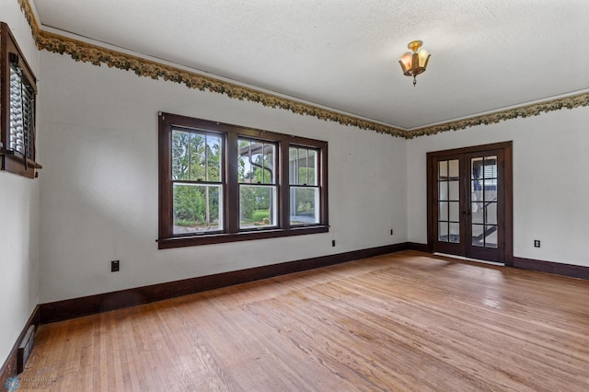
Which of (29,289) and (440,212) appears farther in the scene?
(440,212)

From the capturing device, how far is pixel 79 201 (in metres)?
2.88

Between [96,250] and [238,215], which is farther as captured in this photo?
[238,215]

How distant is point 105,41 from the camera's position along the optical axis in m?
3.01

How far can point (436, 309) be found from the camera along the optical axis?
3.09 m

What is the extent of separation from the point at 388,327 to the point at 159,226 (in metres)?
2.73

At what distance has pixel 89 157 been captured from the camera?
2.94 m

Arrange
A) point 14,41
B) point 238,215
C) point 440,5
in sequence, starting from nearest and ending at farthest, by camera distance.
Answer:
point 14,41
point 440,5
point 238,215

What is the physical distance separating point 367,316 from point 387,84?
10.4 feet

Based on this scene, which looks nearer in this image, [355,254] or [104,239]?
[104,239]

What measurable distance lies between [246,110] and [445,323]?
141 inches

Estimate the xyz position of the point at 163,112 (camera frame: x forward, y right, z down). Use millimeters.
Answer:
(3371, -1575, -1000)

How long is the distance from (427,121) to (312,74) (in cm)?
343

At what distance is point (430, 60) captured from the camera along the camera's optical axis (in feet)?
11.0

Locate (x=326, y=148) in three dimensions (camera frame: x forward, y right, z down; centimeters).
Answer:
(505, 57, -85)

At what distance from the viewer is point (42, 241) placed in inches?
106

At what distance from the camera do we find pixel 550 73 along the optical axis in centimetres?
371

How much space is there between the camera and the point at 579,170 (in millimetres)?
4371

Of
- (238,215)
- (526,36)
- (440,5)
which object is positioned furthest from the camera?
(238,215)

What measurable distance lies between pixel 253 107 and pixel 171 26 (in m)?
1.61

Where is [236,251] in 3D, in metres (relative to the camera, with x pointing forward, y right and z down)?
(3.96, -0.82, 0.79)

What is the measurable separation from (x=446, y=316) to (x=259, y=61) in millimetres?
3549

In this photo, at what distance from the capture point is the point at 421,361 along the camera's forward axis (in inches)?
83.4
